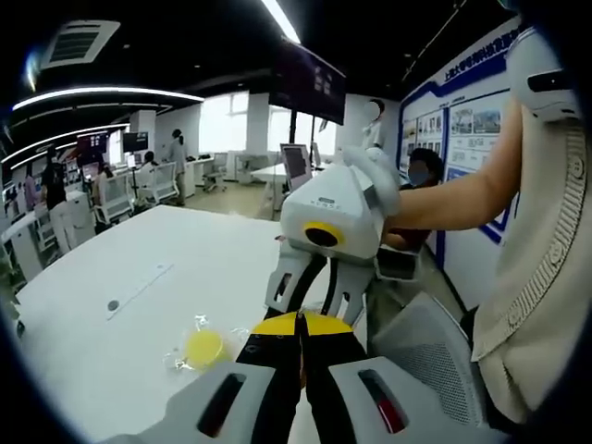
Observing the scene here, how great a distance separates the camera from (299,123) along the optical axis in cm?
455.1

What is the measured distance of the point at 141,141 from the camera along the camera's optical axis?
246.5 cm

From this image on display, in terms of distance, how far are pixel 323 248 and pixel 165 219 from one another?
0.990 meters

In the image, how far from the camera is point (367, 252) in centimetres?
13.4

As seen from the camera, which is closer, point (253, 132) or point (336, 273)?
point (336, 273)

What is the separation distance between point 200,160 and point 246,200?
176.8 centimetres

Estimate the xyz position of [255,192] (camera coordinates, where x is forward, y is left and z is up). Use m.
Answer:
(4.387, 1.007, 0.665)

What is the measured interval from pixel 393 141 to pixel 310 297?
15.233 ft

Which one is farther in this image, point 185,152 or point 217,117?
point 217,117

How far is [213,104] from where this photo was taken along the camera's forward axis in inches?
180.53

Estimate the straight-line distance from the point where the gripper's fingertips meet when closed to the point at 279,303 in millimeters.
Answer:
44

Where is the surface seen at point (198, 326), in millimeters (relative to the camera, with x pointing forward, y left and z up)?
(333, 216, -224)

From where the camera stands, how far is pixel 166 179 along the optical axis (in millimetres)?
2535

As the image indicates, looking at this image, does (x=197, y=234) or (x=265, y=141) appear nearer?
(x=197, y=234)

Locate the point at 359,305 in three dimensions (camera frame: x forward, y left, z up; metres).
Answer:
(0.147, -0.050, -0.070)

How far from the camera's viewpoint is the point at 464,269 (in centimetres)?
135.9

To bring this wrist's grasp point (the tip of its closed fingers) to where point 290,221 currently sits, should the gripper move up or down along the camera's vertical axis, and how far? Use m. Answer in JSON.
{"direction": "up", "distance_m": 0.051}

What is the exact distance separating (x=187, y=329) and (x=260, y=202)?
3.546 m

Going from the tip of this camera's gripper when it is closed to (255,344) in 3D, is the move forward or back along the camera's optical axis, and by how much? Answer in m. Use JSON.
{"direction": "back", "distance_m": 0.052}

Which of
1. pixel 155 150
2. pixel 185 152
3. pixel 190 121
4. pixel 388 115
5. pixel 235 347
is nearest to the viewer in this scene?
pixel 235 347

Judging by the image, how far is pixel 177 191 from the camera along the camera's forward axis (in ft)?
8.961

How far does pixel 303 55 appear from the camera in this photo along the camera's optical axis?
687 mm

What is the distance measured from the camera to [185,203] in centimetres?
351.2

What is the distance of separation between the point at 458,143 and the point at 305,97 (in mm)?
1870

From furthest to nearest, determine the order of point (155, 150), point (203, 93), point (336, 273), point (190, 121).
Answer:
point (155, 150)
point (190, 121)
point (203, 93)
point (336, 273)

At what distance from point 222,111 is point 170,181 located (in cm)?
322.6

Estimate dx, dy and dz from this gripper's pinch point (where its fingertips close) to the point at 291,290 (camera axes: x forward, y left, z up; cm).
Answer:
(3.7, 0.4, -0.9)
